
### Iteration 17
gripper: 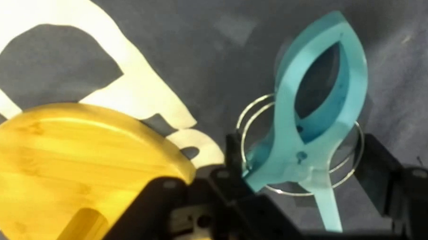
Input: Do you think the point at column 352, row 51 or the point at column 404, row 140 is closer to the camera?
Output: the point at column 352, row 51
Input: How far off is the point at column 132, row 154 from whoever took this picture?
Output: 20.3cm
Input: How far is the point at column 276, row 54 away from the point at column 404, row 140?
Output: 8.2cm

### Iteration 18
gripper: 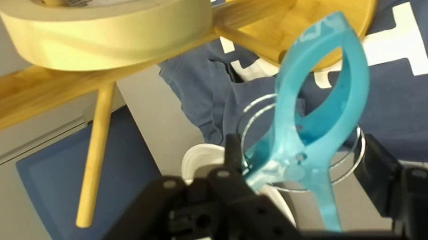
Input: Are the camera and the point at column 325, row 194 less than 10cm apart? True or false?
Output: false
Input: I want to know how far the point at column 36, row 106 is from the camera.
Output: 16.4cm
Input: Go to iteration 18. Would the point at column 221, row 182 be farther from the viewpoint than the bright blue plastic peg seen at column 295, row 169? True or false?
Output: false

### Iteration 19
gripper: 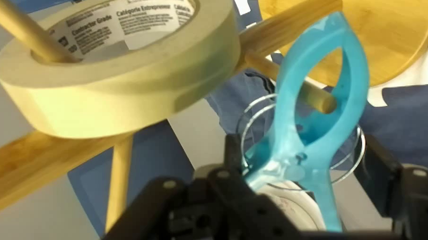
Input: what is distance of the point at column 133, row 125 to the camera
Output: 13.1cm
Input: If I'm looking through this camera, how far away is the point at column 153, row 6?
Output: 18.5cm
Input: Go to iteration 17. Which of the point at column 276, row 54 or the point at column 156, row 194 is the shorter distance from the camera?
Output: the point at column 156, row 194
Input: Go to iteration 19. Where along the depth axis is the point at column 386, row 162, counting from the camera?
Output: 13.1cm
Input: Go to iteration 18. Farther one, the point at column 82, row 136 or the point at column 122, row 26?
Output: the point at column 82, row 136
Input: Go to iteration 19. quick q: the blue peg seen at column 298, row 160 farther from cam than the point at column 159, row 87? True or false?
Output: true
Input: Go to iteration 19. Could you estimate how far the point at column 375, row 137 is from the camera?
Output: 31.3cm
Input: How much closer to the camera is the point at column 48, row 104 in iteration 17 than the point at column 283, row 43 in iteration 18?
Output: 13.2cm
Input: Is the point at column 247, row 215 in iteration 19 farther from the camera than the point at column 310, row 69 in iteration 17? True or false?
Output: false
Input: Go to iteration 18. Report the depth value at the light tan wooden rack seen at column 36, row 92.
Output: 16.3cm
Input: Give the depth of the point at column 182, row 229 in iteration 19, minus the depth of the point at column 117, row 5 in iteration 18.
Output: -3.7cm
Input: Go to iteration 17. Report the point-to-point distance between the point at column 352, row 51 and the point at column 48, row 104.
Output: 17.1cm
